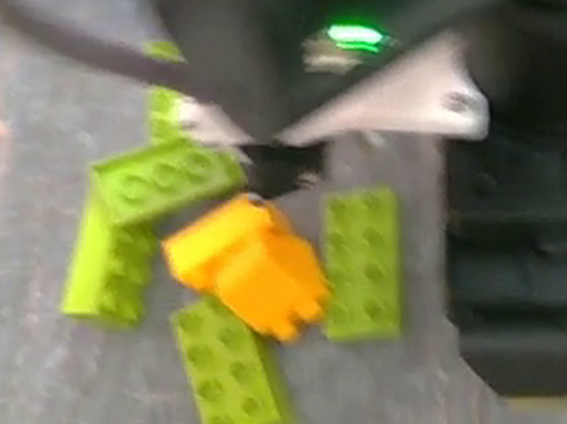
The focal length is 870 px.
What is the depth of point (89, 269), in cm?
38.6
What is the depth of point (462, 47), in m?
0.221
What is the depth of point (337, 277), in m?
0.366
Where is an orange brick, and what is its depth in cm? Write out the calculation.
Position in the image: (247, 269)
Endpoints: (200, 218), (306, 323)
Apparent size = √((306 - 200)² + (323 - 218)²) = 149 px
Physical size ≈ 6.5 cm
Distance = focal length · physical size / apparent size = 870 · 6.5 / 149 = 38.0 cm
